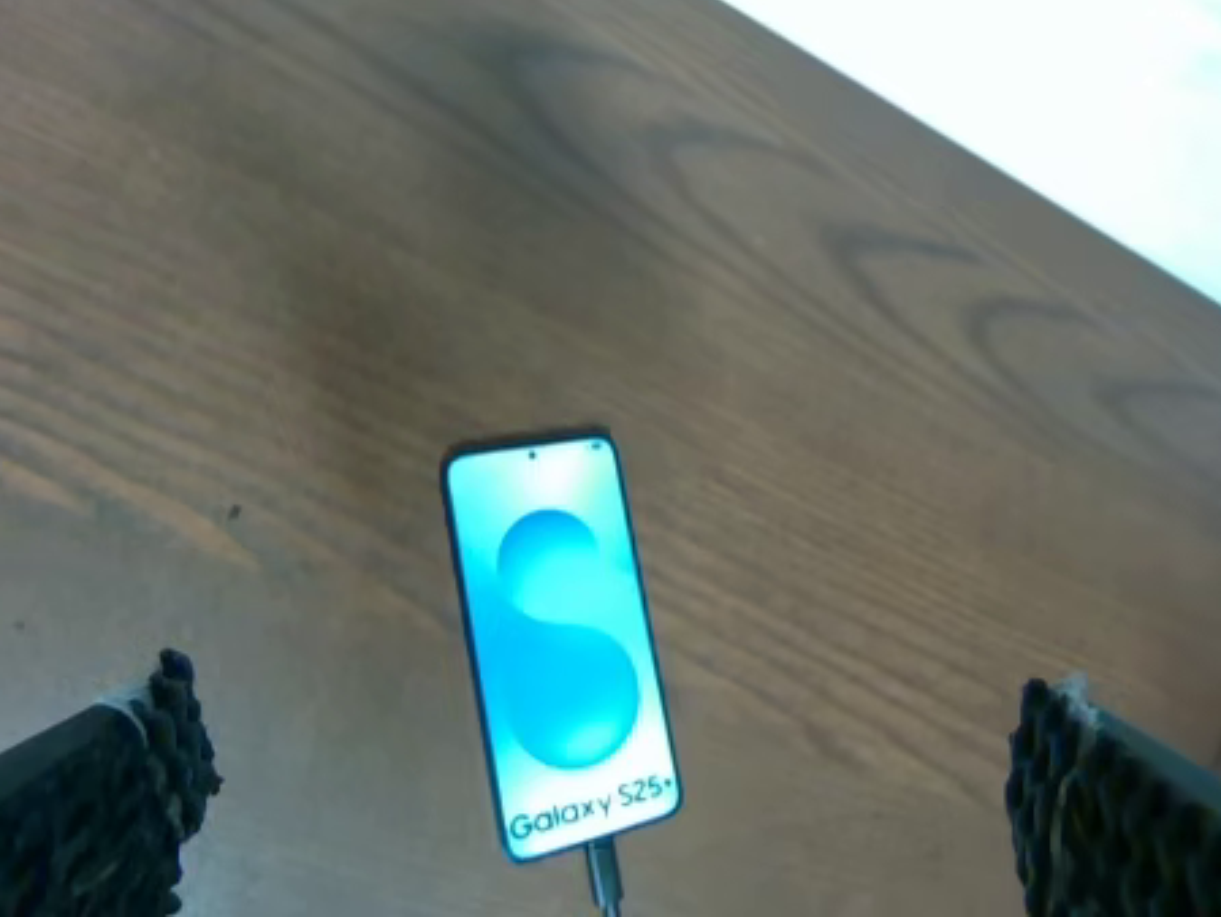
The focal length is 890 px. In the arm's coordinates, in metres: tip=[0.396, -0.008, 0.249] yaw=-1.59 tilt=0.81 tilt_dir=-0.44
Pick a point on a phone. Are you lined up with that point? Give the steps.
Phone: at (541, 527)
Going straight down, the gripper lands at: (336, 690)
Offset right in the image ≈ 0.073 m
Offset up in the image ≈ 0.063 m
Image right, in the arm's axes = (cos(yaw), sin(yaw)) = (cos(-1.59), sin(-1.59)) = (-0.019, -1.000)
Image up, in the arm's axes = (-sin(yaw), cos(yaw)) = (1.000, -0.019)
Move = offset right · image right + offset up · image up = 0.073 · (-0.019, -1.000) + 0.063 · (1.000, -0.019) = (0.062, -0.074) m
New position = tip + move = (0.396, -0.008) + (0.062, -0.074) = (0.458, -0.082) m
Length of the move = √(0.062² + (-0.074)²) = 0.097 m
Lined up (within 0.02 m)? 0.097 ≥ 0.02, so no
